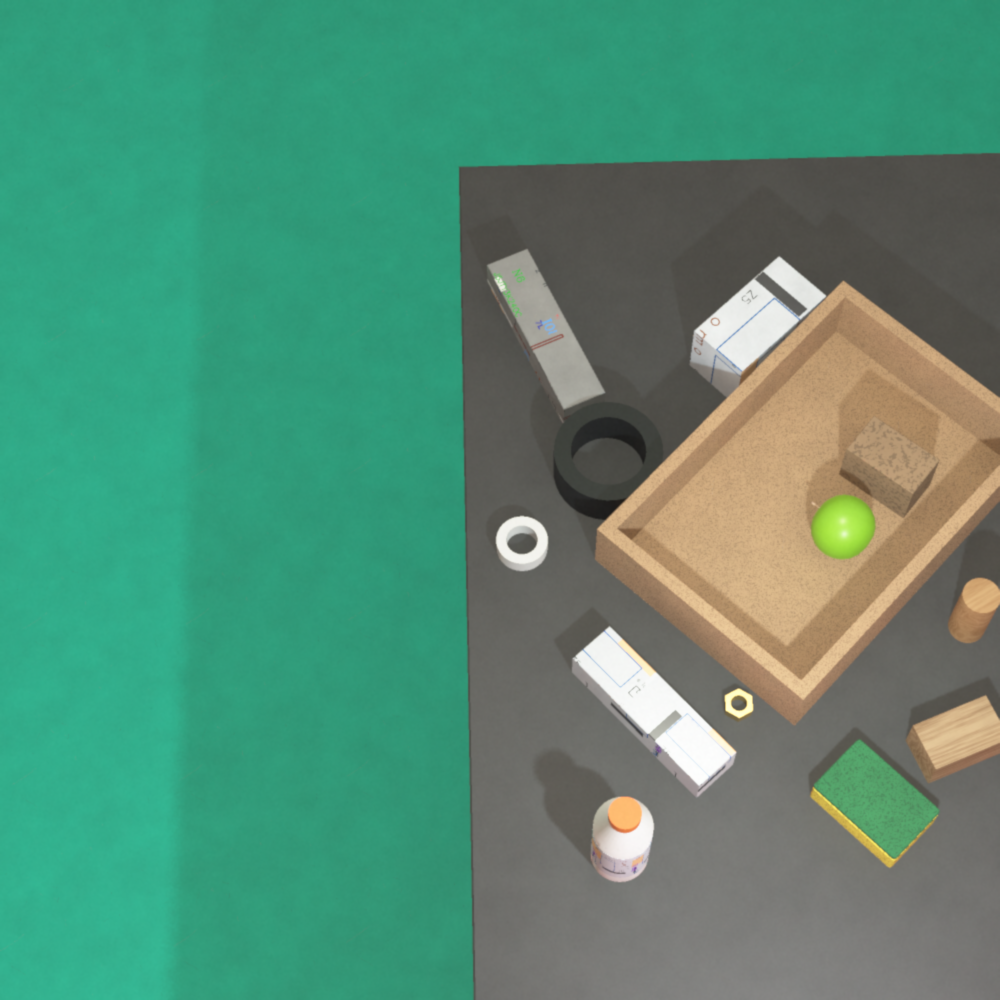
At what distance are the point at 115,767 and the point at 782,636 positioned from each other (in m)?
1.024

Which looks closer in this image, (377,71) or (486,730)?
(486,730)

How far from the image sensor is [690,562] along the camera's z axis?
217.9 cm

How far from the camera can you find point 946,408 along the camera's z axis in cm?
223.5

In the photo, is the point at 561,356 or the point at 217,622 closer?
the point at 561,356

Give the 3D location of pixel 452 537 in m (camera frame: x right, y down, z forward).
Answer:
(-0.064, 0.050, 2.913)

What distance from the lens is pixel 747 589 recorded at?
216.6 centimetres

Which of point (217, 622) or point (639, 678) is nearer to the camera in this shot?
point (639, 678)

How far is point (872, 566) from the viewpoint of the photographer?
7.136 ft

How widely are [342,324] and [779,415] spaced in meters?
0.967

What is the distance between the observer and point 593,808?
81.74 inches

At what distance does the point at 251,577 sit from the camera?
2892 mm

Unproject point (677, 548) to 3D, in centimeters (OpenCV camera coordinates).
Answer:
(17.9, 4.9, 218.6)

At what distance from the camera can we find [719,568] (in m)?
2.176

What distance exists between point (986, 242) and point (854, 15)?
3.396 feet

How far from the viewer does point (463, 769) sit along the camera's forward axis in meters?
2.776

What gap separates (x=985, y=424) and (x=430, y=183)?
118.3 centimetres
